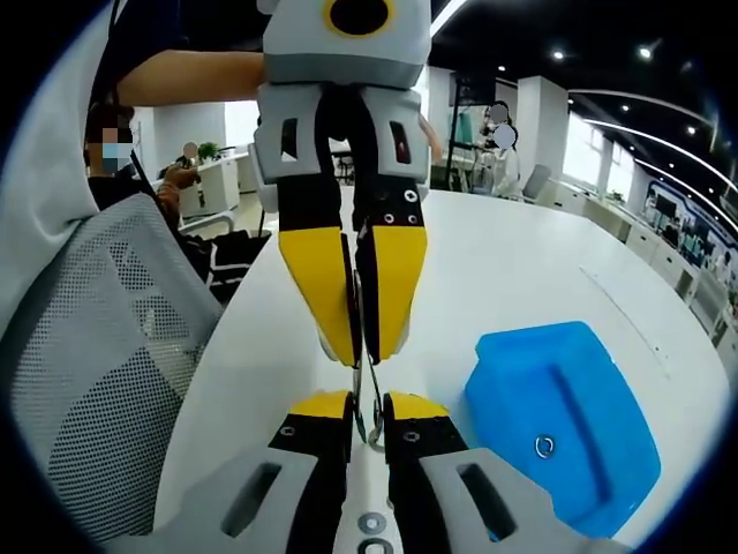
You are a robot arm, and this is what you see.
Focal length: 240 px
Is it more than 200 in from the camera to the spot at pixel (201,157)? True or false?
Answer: False
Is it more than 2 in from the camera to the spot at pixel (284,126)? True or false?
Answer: True
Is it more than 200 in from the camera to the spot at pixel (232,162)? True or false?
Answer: False
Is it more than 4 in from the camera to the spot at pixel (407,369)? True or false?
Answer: True
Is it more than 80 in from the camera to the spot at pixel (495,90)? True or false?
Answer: False
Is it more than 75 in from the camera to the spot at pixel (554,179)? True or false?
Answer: True
